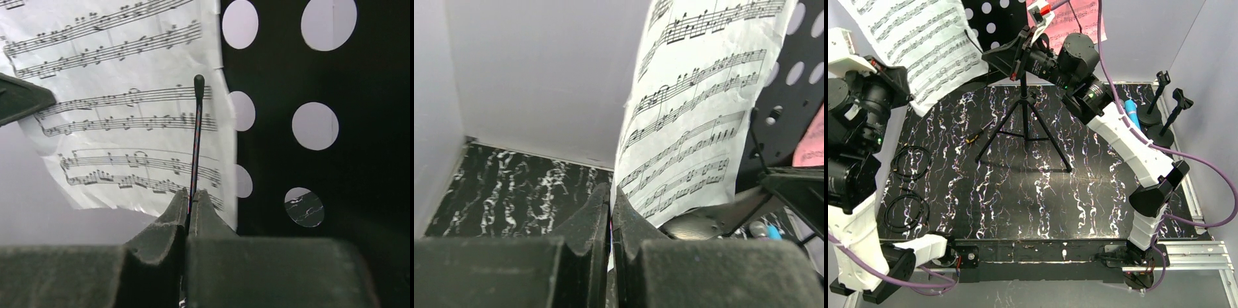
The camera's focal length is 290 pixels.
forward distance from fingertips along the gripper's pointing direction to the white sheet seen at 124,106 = 0.089 metres
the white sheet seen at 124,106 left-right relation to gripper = left
